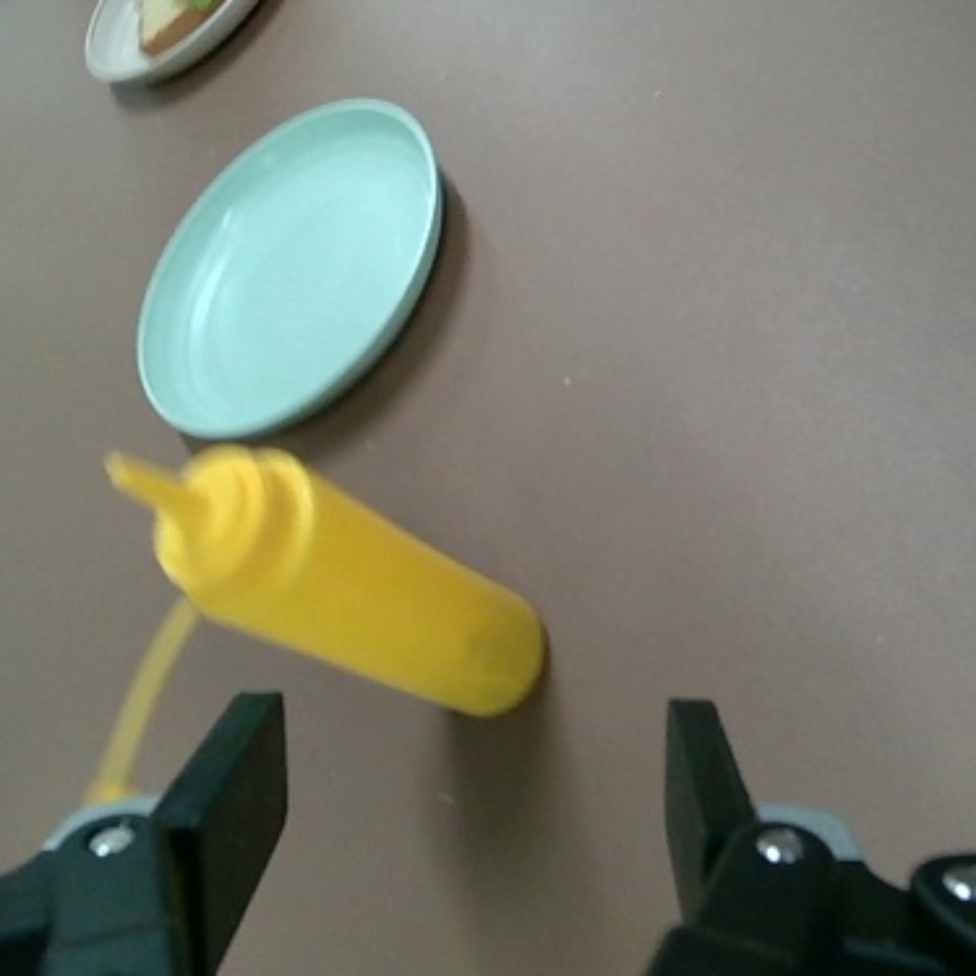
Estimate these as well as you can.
Prompt: How much does the wrist need to advance for the fingertips to be even with the yellow squeeze bottle near column 288, row 562? Use m.
Response: Roughly 0.105 m.

Prompt: How much does the wrist need to advance for the fingertips to be even with the plate near column 293, row 270? Use m.
Response: Roughly 0.391 m.

Prompt: Within 0.04 m, is the end effector aimed at the yellow squeeze bottle near column 288, row 562?
Response: no

Prompt: left/right + up/down from the gripper's centerline to the plate near column 293, row 270
Use m.
Response: Go 0.122 m left and 0.073 m up.

